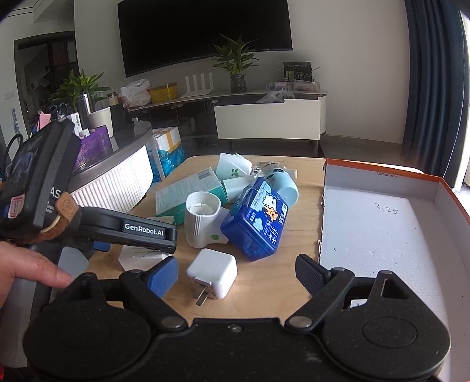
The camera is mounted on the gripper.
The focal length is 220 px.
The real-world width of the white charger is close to 5 cm.
